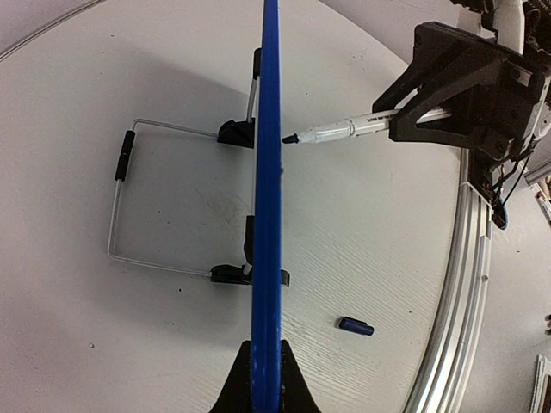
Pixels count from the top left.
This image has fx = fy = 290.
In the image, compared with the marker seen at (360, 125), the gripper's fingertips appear lower.
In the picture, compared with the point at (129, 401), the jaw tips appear higher.
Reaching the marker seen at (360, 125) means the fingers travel 43 mm to the right, 63 mm up and 72 mm forward.
